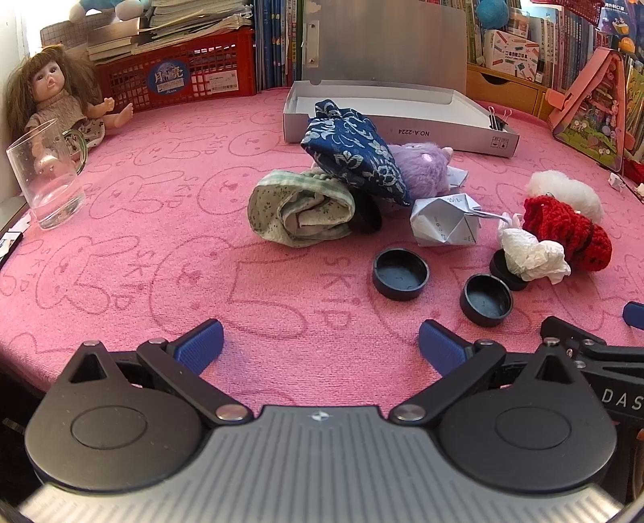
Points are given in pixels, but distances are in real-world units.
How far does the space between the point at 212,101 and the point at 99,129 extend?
0.762 feet

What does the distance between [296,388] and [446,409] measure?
3.44 inches

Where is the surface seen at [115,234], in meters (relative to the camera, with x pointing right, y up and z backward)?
(-0.177, 0.016, -0.214)

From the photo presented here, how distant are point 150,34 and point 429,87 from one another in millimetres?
561

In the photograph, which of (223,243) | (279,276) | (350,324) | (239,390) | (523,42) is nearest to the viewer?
(239,390)

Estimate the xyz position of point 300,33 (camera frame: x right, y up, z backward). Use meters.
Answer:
(-0.043, 0.431, -0.475)

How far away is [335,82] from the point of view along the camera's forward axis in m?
0.471

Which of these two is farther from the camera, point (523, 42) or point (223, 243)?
point (523, 42)

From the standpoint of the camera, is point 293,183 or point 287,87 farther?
point 287,87

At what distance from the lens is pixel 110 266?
0.186 meters

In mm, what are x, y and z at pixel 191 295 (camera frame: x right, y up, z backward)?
(-80, -26, -171)

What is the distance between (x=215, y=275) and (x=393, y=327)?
11.2 centimetres

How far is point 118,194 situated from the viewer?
26.2cm

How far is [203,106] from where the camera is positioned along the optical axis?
488 millimetres

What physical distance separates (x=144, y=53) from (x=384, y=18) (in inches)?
19.18

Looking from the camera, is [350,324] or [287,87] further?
[287,87]

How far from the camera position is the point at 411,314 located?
164 mm

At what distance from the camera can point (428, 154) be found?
0.679 ft

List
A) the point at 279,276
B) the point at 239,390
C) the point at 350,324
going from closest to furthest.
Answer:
1. the point at 239,390
2. the point at 350,324
3. the point at 279,276

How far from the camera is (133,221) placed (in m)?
0.226

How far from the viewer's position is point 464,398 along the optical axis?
0.067 meters

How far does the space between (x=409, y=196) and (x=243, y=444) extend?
17.4 centimetres

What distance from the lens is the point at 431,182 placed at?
0.196 metres
